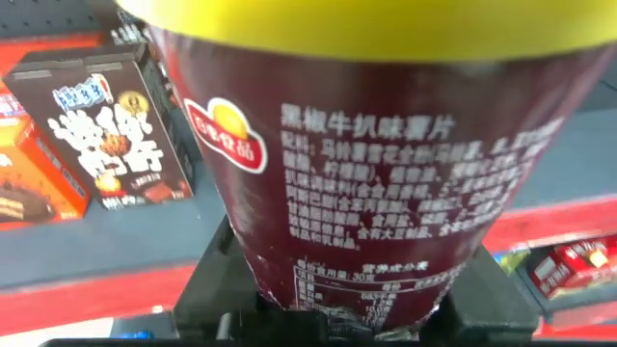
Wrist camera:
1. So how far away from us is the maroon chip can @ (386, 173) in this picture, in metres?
0.04 metres
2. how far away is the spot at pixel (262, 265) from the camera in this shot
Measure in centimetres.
7 centimetres
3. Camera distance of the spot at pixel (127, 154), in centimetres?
27 centimetres
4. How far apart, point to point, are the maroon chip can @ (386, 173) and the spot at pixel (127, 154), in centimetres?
28 centimetres
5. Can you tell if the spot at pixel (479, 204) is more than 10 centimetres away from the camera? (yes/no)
No
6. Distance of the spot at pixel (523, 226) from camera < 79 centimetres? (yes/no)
Yes
